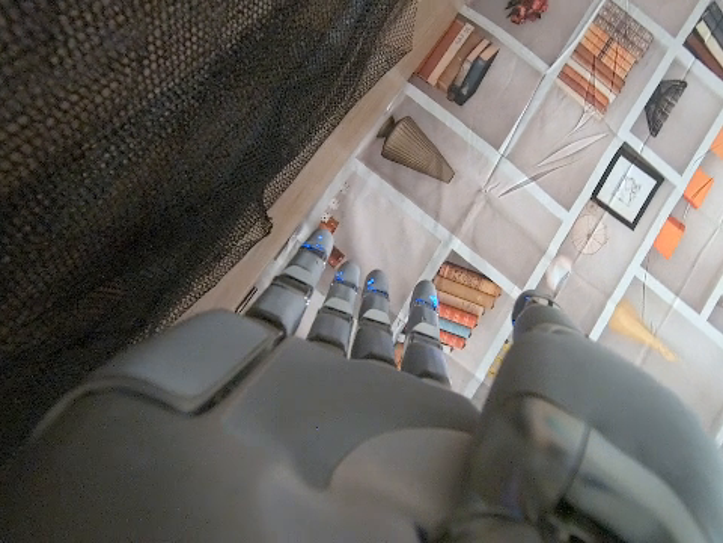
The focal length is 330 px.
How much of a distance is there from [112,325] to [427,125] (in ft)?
1.544

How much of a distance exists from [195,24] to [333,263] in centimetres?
37.2

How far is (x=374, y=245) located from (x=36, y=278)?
394 millimetres

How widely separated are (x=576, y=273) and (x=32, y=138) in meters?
0.622

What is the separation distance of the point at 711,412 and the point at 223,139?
0.835 metres

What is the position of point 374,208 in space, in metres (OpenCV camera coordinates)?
(0.024, -0.090, 0.527)

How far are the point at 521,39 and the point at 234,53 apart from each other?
21.71 inches

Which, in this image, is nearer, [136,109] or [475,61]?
[136,109]

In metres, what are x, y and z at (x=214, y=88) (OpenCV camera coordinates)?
(-0.078, -0.092, 0.196)

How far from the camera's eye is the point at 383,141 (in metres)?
0.534

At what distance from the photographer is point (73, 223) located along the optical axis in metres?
0.172

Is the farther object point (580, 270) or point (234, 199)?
point (580, 270)

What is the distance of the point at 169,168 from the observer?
20.3cm

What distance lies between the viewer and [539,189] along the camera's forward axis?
0.532 m

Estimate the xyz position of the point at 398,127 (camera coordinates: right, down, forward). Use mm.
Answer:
(62, -210, 535)

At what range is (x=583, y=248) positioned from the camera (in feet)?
1.736

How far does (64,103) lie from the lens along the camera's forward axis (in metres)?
0.137

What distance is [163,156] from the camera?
19.4 cm

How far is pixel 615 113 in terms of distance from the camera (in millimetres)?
538

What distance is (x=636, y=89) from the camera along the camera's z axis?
21.28 inches

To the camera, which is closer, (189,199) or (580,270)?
(189,199)

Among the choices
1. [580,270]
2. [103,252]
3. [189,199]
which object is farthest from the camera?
[580,270]

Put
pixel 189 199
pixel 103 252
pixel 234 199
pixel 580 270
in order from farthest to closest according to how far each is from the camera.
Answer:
pixel 580 270 > pixel 234 199 > pixel 189 199 > pixel 103 252
